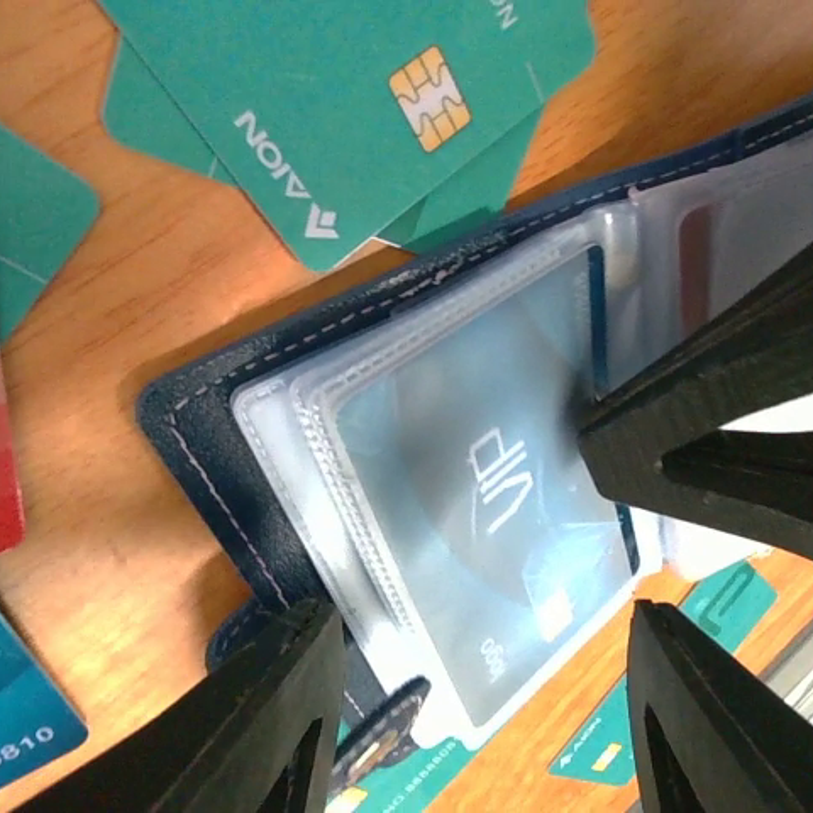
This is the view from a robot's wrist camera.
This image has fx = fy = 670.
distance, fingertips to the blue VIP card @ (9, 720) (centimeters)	6.9
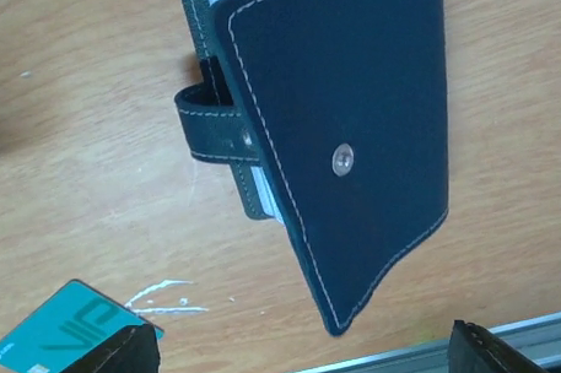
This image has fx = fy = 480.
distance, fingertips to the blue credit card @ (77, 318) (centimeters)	18.0
